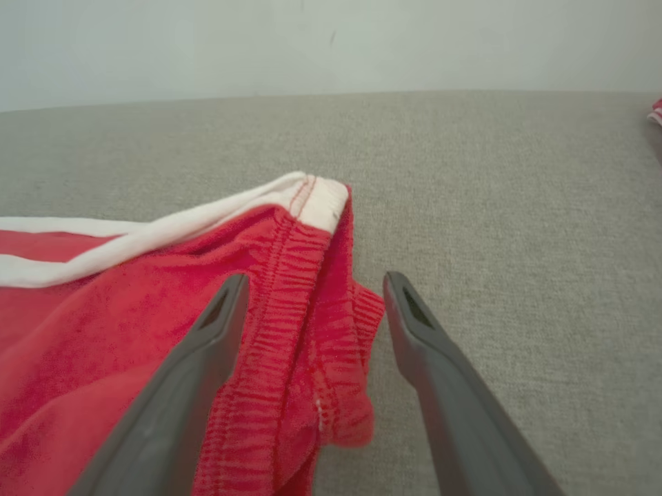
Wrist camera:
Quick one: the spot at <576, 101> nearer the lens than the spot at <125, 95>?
yes
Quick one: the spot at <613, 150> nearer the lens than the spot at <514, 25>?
yes
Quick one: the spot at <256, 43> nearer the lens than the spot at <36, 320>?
no
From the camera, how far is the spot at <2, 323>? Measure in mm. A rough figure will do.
Estimated at 148 mm.
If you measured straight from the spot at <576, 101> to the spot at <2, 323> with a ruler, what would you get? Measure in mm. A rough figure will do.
Straight line: 401 mm.
